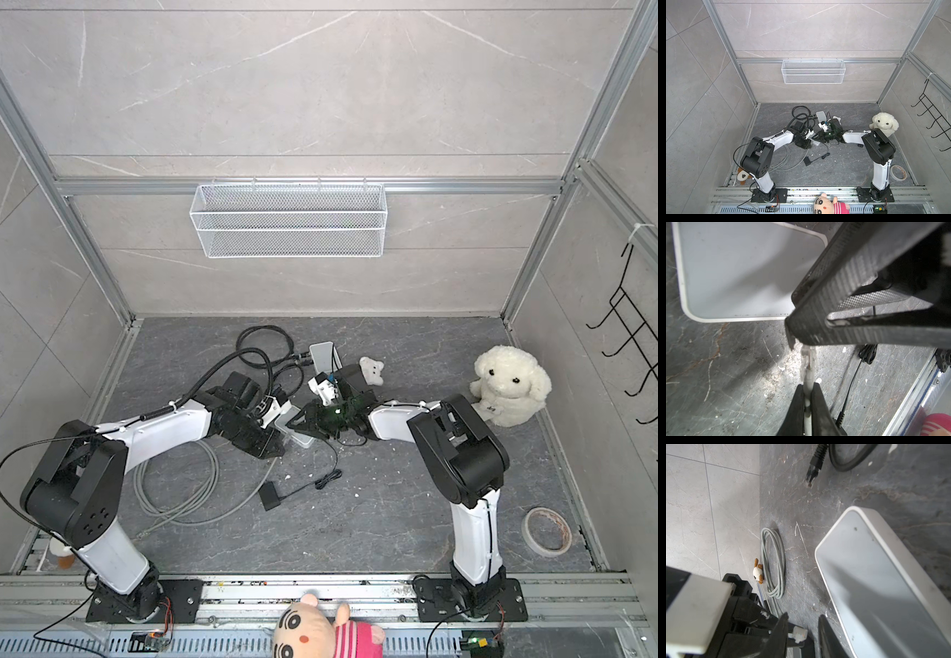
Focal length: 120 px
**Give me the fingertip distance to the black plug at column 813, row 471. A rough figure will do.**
0.14 m

